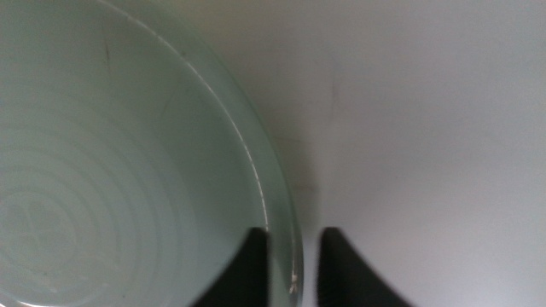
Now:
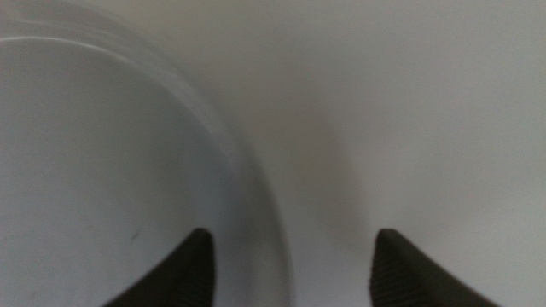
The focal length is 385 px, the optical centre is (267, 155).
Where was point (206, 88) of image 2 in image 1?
out of view
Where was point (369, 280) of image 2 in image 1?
on the gripper
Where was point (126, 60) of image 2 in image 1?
out of view
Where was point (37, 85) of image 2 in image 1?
out of view
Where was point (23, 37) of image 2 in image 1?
out of view
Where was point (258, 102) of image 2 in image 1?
out of view
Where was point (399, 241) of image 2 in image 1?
on the gripper
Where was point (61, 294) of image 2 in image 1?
out of view
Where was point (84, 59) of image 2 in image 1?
out of view
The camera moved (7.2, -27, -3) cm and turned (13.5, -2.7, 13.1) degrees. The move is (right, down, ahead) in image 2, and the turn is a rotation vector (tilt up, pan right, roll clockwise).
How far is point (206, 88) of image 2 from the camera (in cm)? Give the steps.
Match in image 1: out of view, so can't triangulate
Depth ≈ 13.4 cm
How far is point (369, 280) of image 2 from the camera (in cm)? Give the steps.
Match in image 1: it moves with the camera, so can't triangulate
Depth ≈ 12.2 cm
